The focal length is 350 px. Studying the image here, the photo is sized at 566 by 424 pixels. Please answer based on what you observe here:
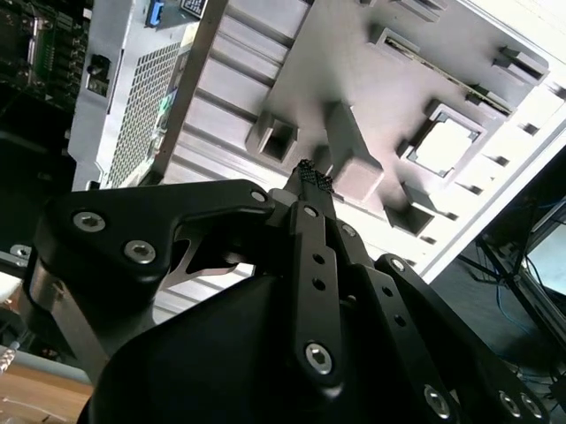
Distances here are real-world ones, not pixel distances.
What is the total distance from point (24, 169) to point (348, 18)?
32.5cm

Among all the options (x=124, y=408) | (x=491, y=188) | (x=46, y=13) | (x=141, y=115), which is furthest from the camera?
(x=491, y=188)

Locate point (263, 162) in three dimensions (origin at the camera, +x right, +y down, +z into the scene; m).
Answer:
(-0.020, -0.052, 0.383)

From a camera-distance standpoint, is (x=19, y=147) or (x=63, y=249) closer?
(x=63, y=249)

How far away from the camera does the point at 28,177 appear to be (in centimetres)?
31.6

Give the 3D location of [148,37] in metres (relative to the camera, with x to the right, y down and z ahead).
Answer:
(-0.075, -0.097, 0.195)

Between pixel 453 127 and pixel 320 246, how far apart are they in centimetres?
29.2

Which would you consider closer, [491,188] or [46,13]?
[46,13]

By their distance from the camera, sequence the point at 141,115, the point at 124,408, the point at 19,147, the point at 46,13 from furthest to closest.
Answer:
1. the point at 19,147
2. the point at 46,13
3. the point at 141,115
4. the point at 124,408

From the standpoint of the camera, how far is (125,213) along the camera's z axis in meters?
0.08

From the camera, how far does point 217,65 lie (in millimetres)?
330

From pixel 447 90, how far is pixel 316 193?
0.842 feet

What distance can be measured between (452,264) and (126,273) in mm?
1638

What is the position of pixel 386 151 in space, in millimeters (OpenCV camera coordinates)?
(109, -61, 364)

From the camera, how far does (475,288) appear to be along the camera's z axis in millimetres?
1561

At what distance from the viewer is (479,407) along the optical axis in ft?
0.26

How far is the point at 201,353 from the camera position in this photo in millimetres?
62

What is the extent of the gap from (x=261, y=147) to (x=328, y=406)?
0.28 metres

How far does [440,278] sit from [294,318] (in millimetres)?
1654

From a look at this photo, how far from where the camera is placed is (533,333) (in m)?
1.70

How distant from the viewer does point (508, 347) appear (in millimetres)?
1758

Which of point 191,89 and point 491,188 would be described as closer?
point 191,89

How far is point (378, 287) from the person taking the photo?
0.09 m
